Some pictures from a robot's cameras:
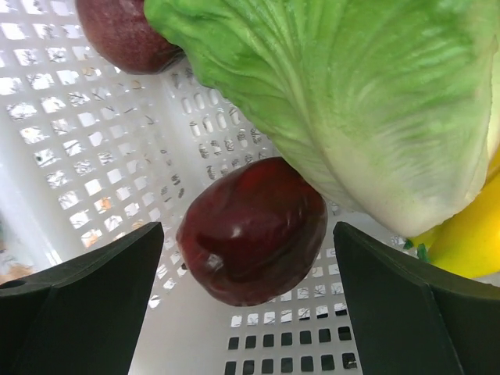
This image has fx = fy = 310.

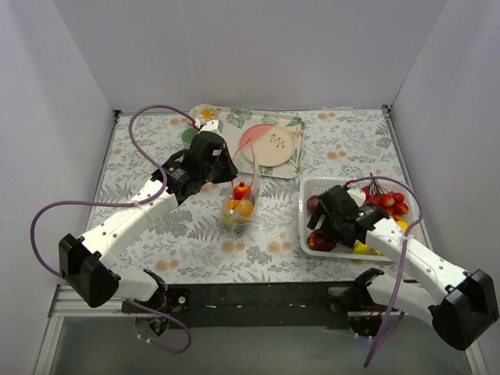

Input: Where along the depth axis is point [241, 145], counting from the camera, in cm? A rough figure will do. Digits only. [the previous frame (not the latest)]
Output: 20
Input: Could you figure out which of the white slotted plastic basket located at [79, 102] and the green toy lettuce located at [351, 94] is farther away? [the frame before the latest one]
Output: white slotted plastic basket
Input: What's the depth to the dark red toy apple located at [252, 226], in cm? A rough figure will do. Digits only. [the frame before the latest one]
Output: 15
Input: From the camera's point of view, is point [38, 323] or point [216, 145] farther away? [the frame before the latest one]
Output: point [216, 145]
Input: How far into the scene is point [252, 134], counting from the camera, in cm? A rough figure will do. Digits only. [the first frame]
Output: 20
